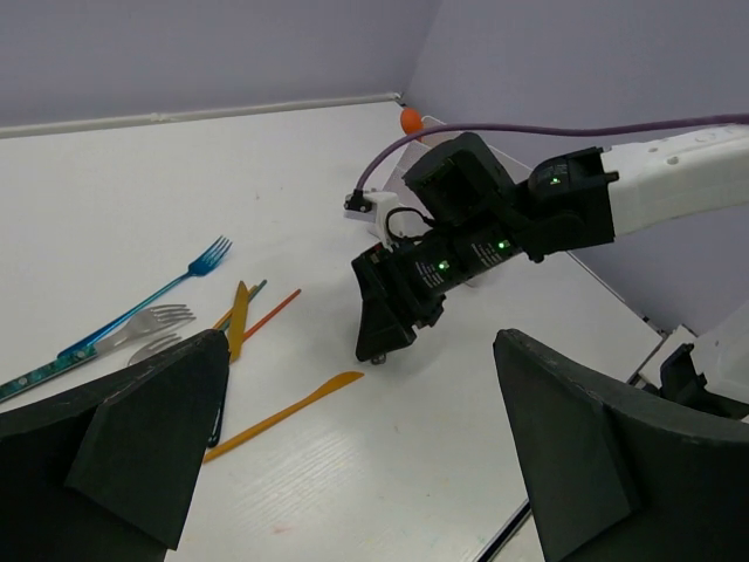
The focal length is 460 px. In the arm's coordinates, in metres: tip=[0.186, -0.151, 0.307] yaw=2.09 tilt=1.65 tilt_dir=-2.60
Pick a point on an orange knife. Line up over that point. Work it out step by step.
Orange knife: at (282, 412)
Going straight down, the gripper lands at: (250, 560)
Gap right in the image ~ 0.008 m
Gap up in the image ~ 0.128 m
Image right, in the arm's axes = (cos(yaw), sin(yaw)) = (cos(2.09), sin(2.09)) = (-0.496, 0.868)
Image up, in the arm's axes = (-sin(yaw), cos(yaw)) = (-0.868, -0.496)
Move = gap right * image right + gap up * image up = 0.008 * (-0.496, 0.868) + 0.128 * (-0.868, -0.496) = (-0.115, -0.057) m
Goal = tip + move = (0.186, -0.151) + (-0.115, -0.057) = (0.071, -0.208) m
Distance to move = sqrt((-0.115)**2 + (-0.057)**2) = 0.128 m
Lined up to begin with (within 0.02 m)? 0.128 >= 0.02, so no
